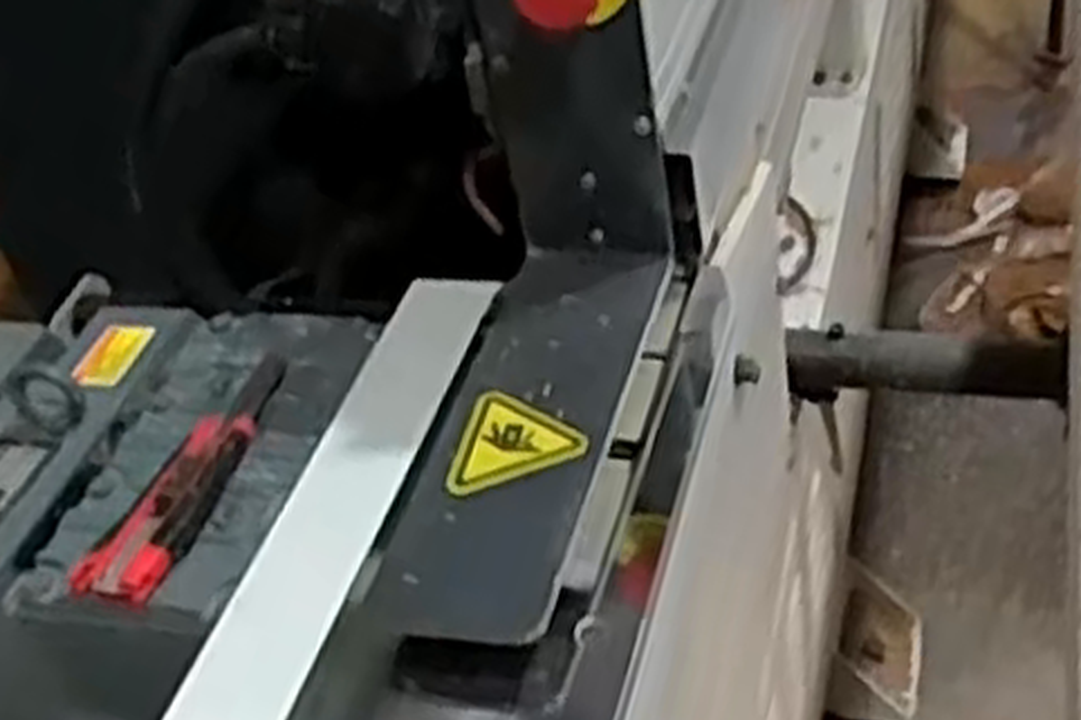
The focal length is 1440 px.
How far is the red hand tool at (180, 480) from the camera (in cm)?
71.8
